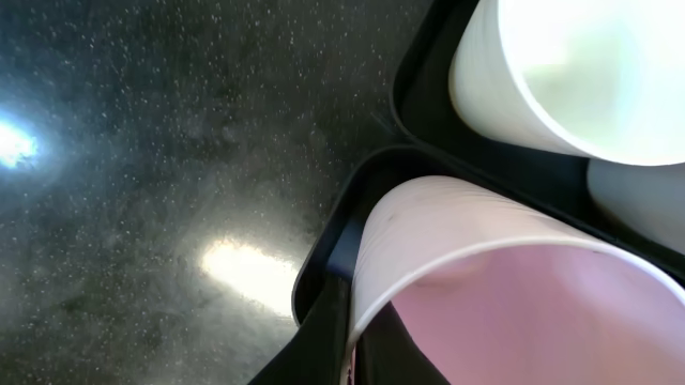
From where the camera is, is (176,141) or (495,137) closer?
(495,137)

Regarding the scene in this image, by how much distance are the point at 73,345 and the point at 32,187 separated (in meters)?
0.086

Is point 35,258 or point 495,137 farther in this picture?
point 35,258

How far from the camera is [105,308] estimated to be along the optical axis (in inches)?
7.08

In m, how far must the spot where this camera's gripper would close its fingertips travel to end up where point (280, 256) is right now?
0.081

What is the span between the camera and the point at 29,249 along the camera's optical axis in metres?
0.180

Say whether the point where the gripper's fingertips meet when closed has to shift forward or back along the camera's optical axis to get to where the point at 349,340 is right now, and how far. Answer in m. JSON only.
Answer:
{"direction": "back", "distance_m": 0.025}

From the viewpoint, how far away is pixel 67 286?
18.0cm

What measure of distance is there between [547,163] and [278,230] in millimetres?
132

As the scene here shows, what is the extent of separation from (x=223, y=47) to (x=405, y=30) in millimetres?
87

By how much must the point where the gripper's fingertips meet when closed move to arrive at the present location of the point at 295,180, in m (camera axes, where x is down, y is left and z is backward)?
(-0.042, 0.019, -0.073)

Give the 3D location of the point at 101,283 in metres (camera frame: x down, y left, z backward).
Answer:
(0.047, 0.122, -0.179)

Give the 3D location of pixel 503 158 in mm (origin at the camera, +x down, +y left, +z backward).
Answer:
(-16, -80, -163)

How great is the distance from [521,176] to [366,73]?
8.8 centimetres

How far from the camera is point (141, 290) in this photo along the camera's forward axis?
7.00 inches

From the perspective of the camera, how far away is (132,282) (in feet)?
0.584

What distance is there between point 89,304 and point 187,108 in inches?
4.53

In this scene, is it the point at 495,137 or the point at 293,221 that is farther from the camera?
the point at 293,221

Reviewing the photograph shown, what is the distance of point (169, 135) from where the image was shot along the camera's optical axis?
0.171 m

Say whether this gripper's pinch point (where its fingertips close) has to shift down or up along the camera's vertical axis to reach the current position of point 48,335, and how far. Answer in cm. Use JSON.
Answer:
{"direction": "down", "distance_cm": 4.0}

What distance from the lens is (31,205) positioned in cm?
17.8

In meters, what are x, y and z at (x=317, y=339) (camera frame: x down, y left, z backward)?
(0.030, 0.004, -0.071)

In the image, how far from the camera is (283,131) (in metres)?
0.168

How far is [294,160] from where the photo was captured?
0.555 ft

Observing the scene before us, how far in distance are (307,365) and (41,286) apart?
0.628ft
